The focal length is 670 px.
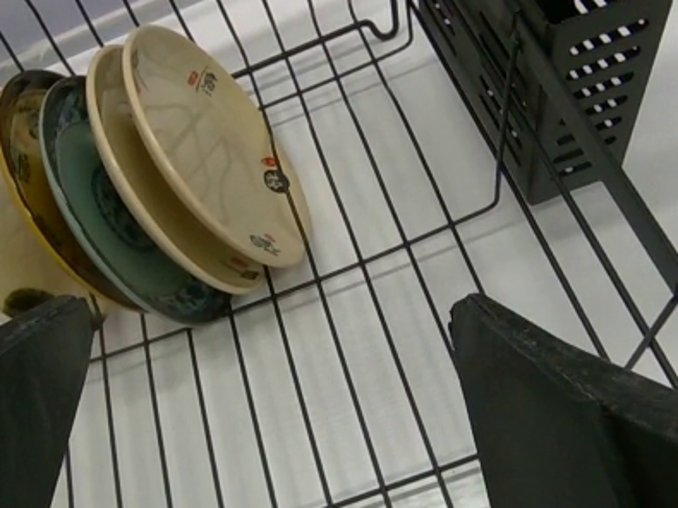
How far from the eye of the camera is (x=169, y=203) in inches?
12.04

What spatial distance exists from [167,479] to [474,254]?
0.206 m

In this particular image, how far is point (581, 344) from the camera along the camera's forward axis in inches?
13.60

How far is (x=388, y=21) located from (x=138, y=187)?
10.04 inches

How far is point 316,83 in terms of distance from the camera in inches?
17.98

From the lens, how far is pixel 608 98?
274mm

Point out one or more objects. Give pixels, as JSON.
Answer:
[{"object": "caddy", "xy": [563, 16]}]

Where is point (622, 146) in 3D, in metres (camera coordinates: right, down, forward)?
(0.129, -0.049, 0.314)

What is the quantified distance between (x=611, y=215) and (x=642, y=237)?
0.550 feet

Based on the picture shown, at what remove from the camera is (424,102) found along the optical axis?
0.431m

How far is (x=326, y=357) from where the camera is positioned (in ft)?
1.210

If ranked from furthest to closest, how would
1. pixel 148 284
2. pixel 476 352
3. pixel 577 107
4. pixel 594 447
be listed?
pixel 148 284, pixel 577 107, pixel 476 352, pixel 594 447

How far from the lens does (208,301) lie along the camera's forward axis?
0.357m

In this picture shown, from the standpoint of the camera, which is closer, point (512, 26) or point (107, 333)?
point (512, 26)

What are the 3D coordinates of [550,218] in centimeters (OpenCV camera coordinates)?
(11.6, -2.0, 37.7)

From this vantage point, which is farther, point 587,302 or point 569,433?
point 587,302

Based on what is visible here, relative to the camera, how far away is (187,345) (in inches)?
15.29

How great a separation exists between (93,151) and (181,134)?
0.169 ft
